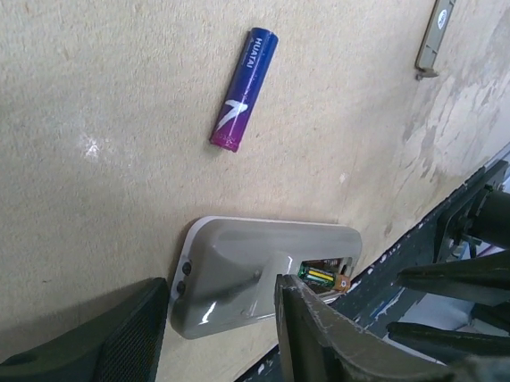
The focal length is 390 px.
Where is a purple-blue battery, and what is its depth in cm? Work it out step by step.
Pixel: (261, 45)
Opposite edges: (222, 147), (266, 29)
Size in pixels = √((266 − 222)² + (147 − 29)²) = 126 px
Real size ≈ 4.3 cm
Depth = focal length × real size ÷ size in pixels = 390 × 4.3 ÷ 126 = 13.3 cm
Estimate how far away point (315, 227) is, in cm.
19.7
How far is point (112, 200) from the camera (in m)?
0.12
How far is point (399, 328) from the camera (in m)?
0.20
